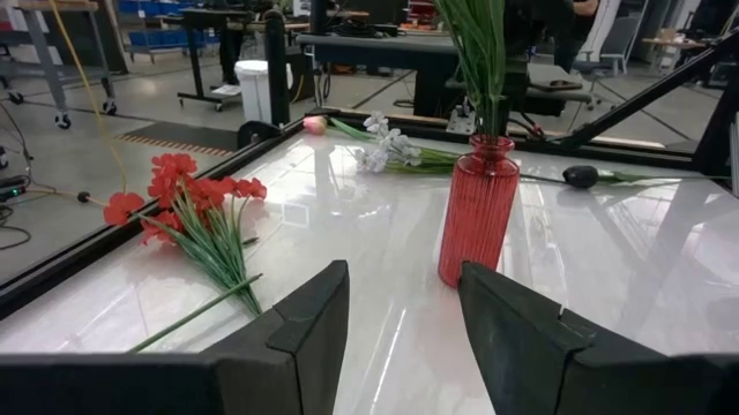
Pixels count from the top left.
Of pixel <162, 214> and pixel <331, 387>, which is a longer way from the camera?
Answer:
Pixel <162, 214>.
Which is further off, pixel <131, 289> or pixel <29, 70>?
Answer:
Pixel <29, 70>.
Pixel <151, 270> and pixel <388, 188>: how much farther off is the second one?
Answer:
About 182 millimeters.
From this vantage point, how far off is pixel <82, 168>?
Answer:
About 2721 millimeters.
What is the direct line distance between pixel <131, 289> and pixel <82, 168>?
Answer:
About 3096 millimeters.
